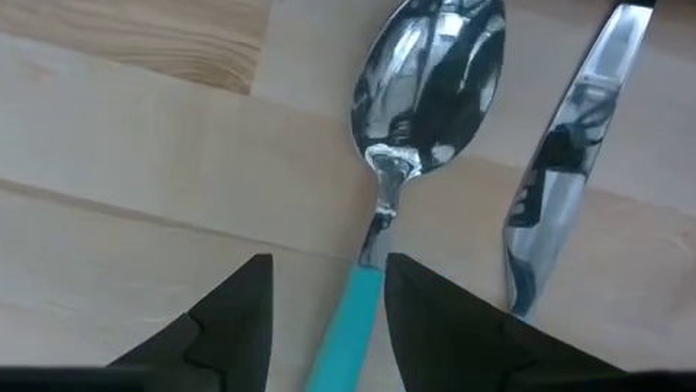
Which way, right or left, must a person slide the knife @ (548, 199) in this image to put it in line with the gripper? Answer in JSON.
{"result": "left"}
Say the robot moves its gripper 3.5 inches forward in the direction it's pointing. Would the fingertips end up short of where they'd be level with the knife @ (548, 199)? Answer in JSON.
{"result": false}
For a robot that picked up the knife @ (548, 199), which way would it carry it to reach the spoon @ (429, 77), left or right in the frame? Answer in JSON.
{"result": "left"}
